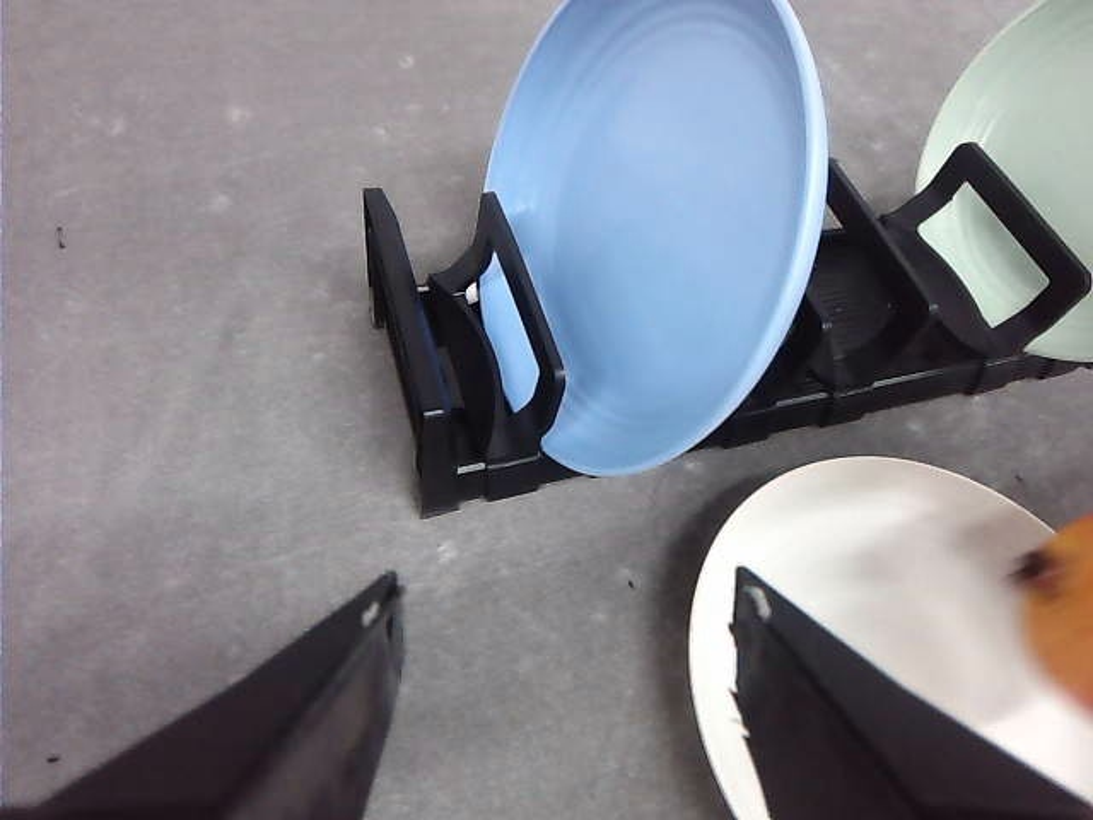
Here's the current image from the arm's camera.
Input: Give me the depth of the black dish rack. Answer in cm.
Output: Approximately 41.1 centimetres.
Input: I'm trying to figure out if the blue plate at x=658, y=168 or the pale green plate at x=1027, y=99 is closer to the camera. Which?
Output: That's the blue plate.
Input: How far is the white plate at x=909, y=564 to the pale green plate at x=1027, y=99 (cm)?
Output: ~27.7 centimetres
